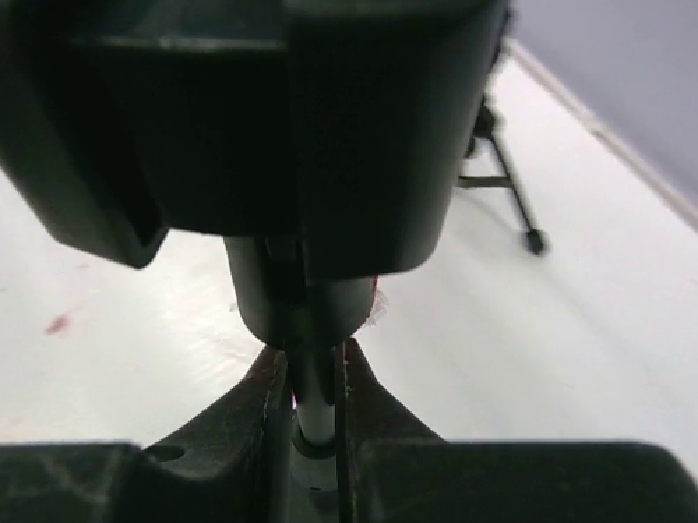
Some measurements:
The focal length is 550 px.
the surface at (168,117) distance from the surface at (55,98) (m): 0.009
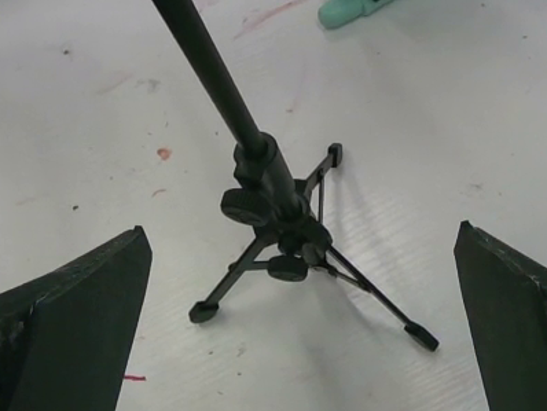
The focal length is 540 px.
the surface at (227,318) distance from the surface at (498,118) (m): 0.245
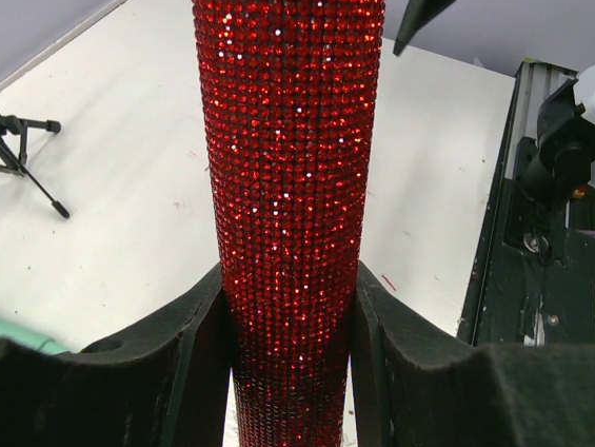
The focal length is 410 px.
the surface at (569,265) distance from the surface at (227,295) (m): 0.512
